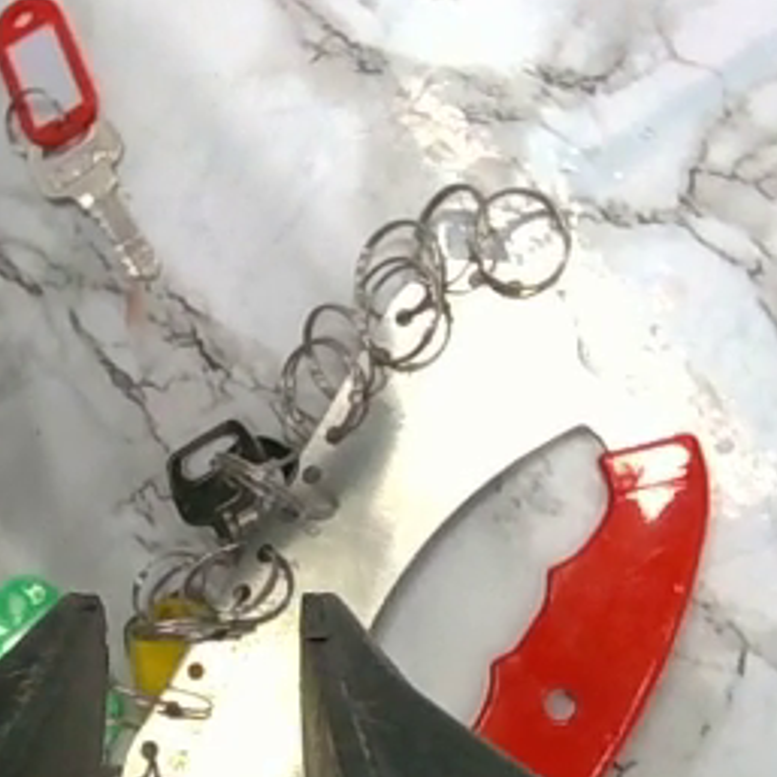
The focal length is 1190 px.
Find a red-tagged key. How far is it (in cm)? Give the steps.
Pixel: (40, 65)
Edges: (6, 84), (83, 58)
Apparent size = sqrt((83 - 6)^2 + (84 - 58)^2) = 81 px
Physical size ≈ 2.2 cm
Depth = focal length * physical size / apparent size = 1190 * 2.2 / 81 = 32.3 cm
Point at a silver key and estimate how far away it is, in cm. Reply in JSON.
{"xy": [74, 173], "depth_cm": 30.8}
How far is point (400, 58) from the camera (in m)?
0.280
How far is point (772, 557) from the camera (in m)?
0.231
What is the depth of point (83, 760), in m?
0.127
